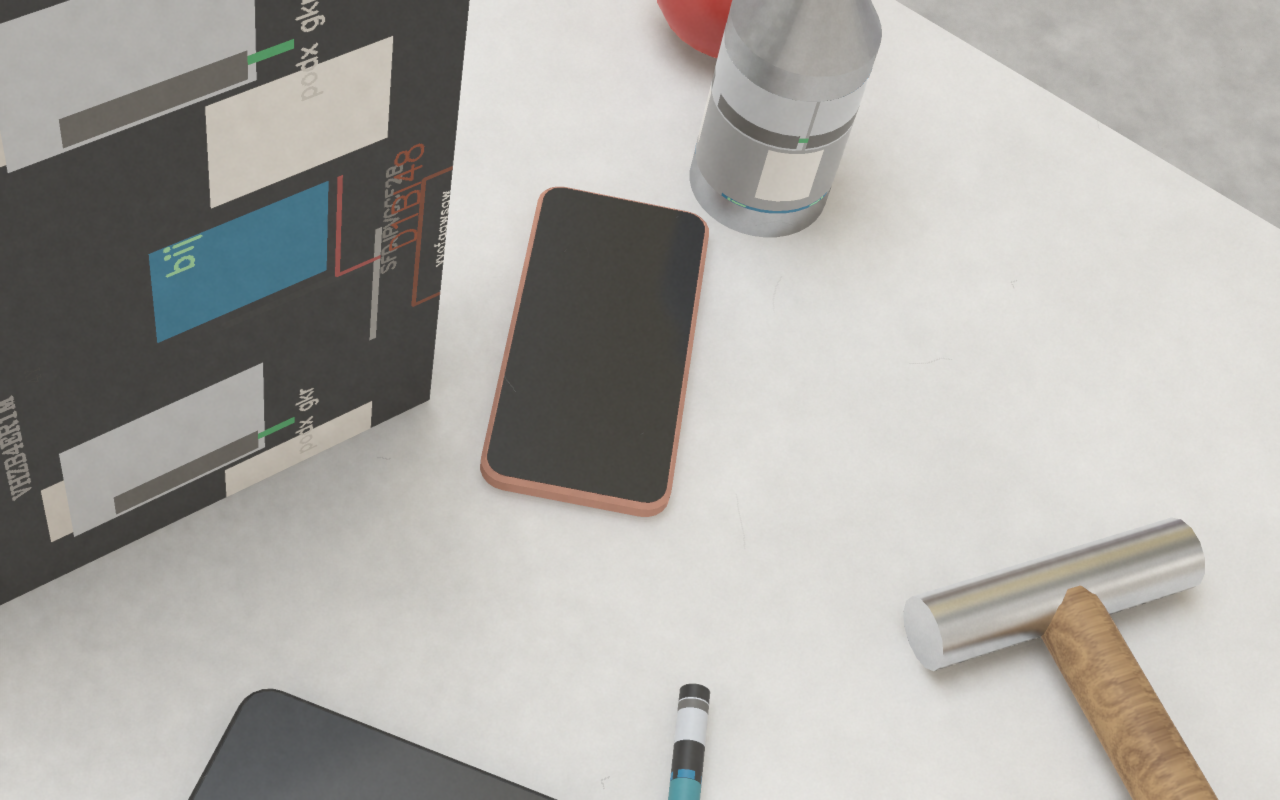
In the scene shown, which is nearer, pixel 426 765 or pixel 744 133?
pixel 426 765

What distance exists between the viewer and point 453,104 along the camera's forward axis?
57.4cm

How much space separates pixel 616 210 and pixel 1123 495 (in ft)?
0.746

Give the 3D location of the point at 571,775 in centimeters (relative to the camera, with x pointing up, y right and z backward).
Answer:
(-12.4, -2.3, -62.6)

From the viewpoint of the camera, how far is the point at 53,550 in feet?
2.049

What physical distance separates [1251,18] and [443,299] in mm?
1886

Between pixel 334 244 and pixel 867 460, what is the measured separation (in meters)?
0.232

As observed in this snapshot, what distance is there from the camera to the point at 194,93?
1.644ft

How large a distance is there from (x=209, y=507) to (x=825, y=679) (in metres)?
0.223

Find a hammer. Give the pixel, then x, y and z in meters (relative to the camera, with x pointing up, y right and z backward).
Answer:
(1081,640), at (-0.083, 0.153, -0.658)

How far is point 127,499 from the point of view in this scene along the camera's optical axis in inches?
24.75

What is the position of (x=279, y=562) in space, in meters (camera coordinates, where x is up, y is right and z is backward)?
(-0.056, -0.125, -0.655)

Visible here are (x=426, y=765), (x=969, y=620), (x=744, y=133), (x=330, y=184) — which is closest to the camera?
(x=330, y=184)

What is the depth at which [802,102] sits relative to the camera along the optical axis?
711mm

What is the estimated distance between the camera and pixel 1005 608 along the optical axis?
25.91 inches

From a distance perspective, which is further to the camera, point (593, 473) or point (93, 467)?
point (593, 473)

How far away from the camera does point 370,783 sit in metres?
0.605

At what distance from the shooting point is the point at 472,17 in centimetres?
82.2
